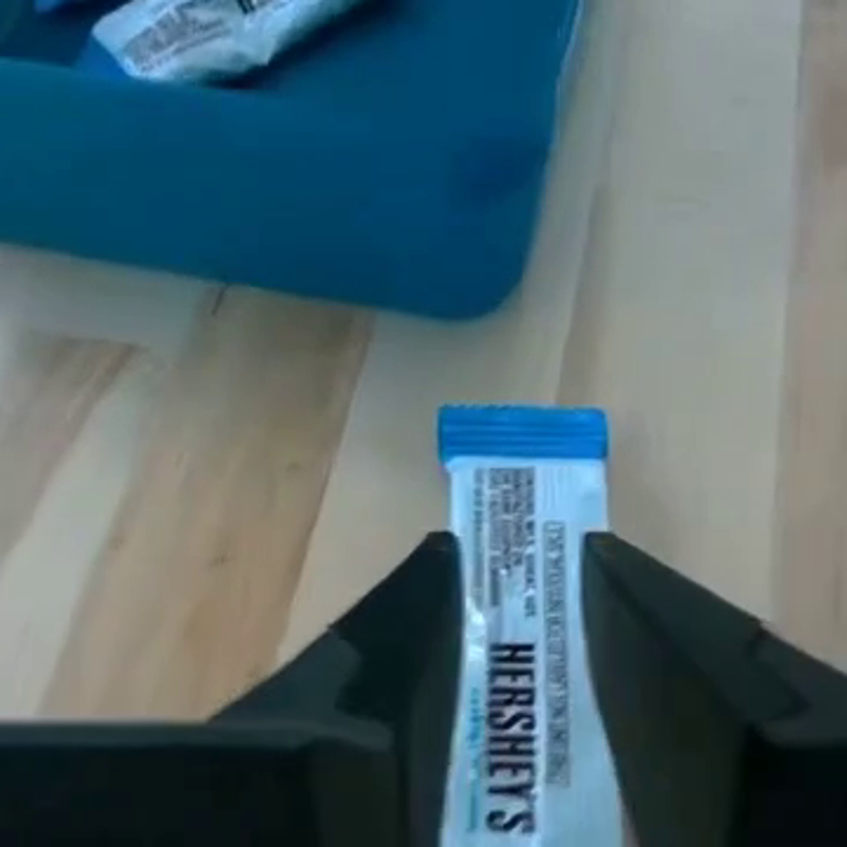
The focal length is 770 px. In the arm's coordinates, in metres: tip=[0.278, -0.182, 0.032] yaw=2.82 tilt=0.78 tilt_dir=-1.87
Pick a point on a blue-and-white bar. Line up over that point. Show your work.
Blue-and-white bar: pixel (521, 617)
Going straight down, the gripper lands at: (518, 590)
Offset right in the image ≈ 0.000 m
Offset up in the image ≈ -0.004 m
Image right, in the arm's axes = (cos(yaw), sin(yaw)) = (cos(2.82), sin(2.82)) = (-0.949, 0.316)
Image up, in the arm's axes = (-sin(yaw), cos(yaw)) = (-0.316, -0.949)
Move = offset right × image right + offset up × image up = 0.000 × (-0.949, 0.316) + (-0.004) × (-0.316, -0.949) = (0.001, 0.004) m
Goal = tip + move = (0.278, -0.182) + (0.001, 0.004) = (0.279, -0.178) m
Distance to move = √(0.001² + 0.004²) = 0.004 m
Lined up to begin with (within 0.02 m)? 0.004 < 0.02, so yes
